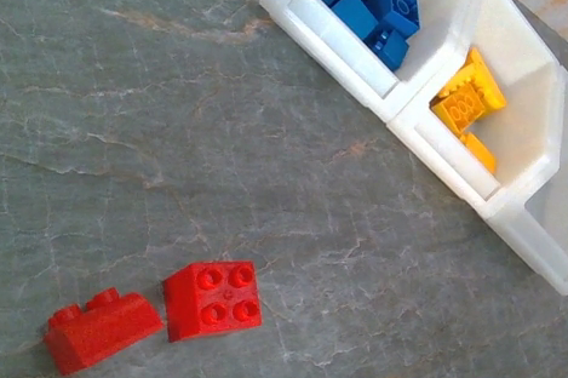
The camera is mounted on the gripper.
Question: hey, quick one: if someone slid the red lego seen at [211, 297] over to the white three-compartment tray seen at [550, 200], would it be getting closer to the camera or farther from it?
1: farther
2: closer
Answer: 1

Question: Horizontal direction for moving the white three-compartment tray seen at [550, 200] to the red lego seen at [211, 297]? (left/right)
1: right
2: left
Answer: 2

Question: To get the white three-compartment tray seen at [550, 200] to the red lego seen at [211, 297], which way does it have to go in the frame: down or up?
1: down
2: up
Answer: 1

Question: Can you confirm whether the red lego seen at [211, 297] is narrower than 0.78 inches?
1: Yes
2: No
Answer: 2

